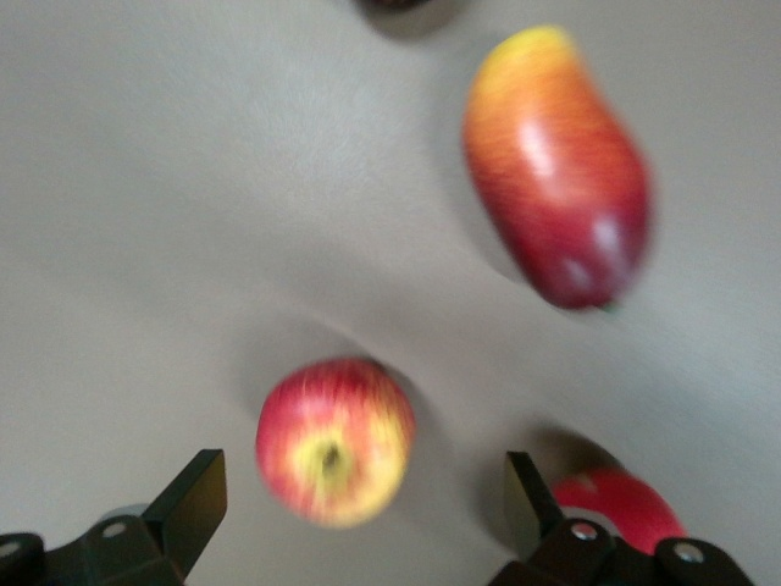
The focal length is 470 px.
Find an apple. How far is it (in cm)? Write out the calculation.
Pixel: (337, 421)
Endpoints: (258, 421), (407, 458)
Size in pixels = sqrt((407 - 258)**2 + (458 - 421)**2) = 154 px
Physical size ~ 6.8 cm
Depth = focal length * physical size / size in pixels = 470 * 6.8 / 154 = 20.8 cm
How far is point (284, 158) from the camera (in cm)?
24.9
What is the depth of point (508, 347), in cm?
25.1
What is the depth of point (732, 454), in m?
0.25
